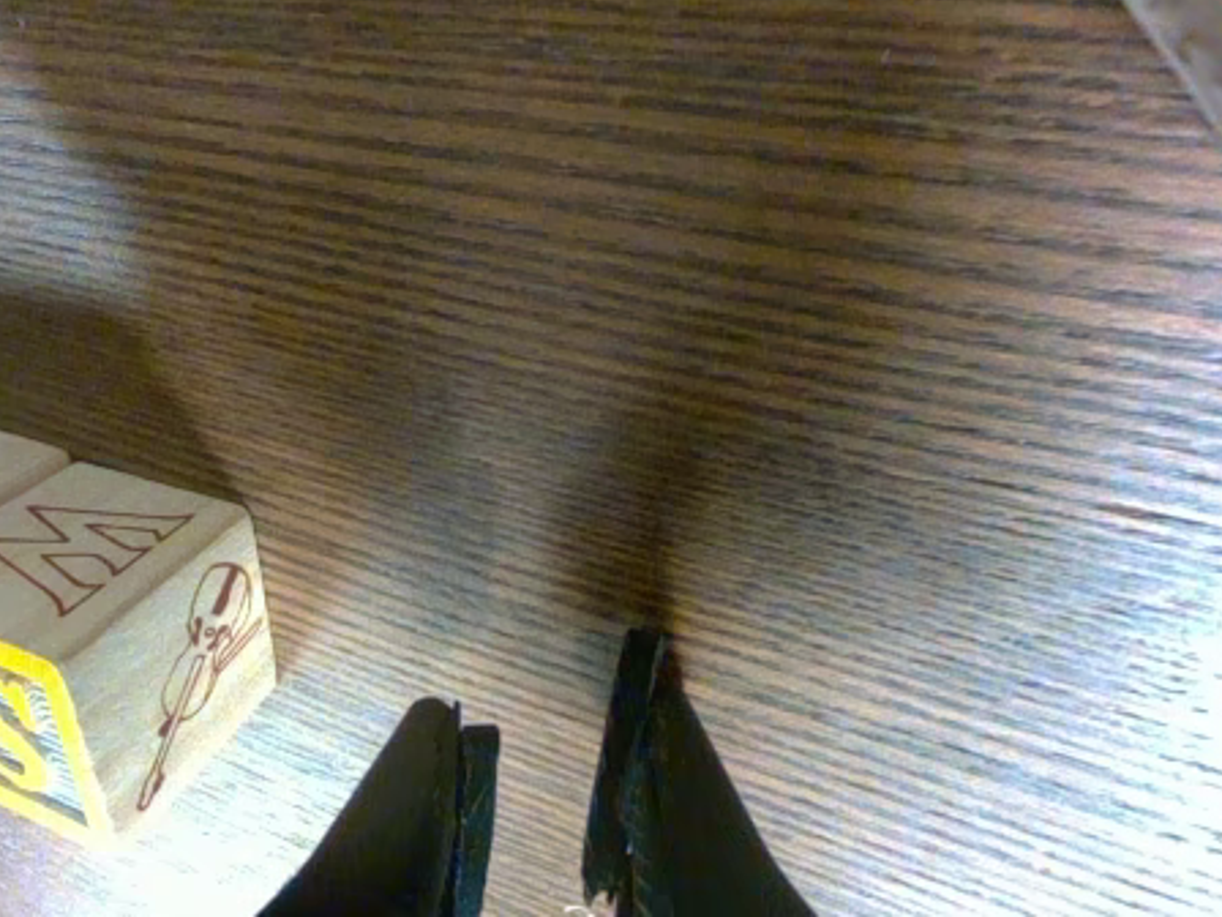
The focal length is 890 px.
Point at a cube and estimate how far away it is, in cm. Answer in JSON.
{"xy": [72, 620], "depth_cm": 9.1}
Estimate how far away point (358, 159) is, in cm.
8.3
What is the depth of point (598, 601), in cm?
9.4
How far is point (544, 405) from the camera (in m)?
0.086
